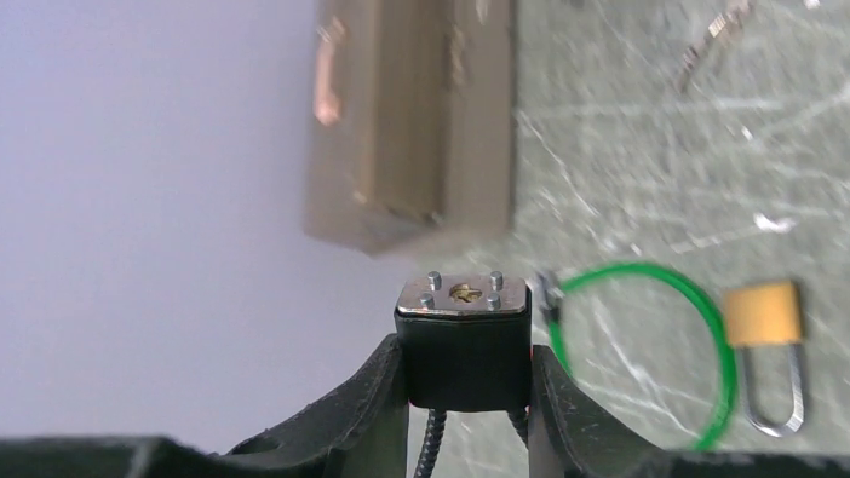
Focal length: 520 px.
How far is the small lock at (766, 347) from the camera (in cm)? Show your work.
Actual size ≈ 11.5 cm
Edge pixels: (759, 286), (777, 435)
Apparent size = √((777 − 759)² + (435 − 286)²) = 150 px
Distance from the camera = focal length × actual size / apparent size = 520 × 11.5 / 150 = 39.9 cm
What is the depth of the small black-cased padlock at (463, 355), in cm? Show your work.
Actual size ≈ 3.4 cm
Edge pixels: (463, 276), (463, 410)
Apparent size = 410 − 276 = 134 px
Distance from the camera = focal length × actual size / apparent size = 520 × 3.4 / 134 = 13.2 cm
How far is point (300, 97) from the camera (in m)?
0.794
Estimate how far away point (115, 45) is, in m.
0.653
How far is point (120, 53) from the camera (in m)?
0.655
